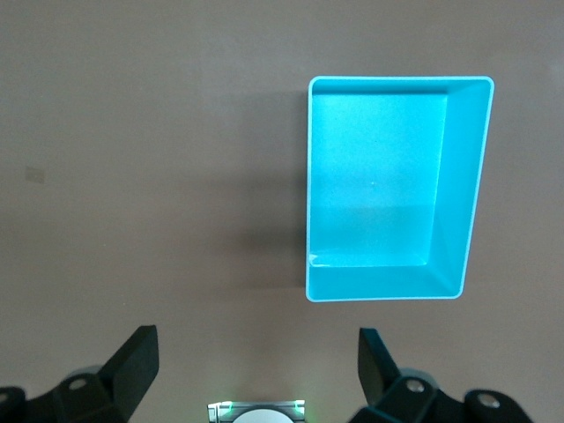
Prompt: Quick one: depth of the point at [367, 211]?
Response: 23.0 inches

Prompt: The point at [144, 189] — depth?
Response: 22.0 inches

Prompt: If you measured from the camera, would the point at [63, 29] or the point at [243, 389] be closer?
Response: the point at [63, 29]

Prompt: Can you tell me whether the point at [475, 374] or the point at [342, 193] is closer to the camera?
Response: the point at [342, 193]

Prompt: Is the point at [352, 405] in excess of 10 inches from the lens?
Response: yes

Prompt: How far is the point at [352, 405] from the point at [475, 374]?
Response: 10.1 inches

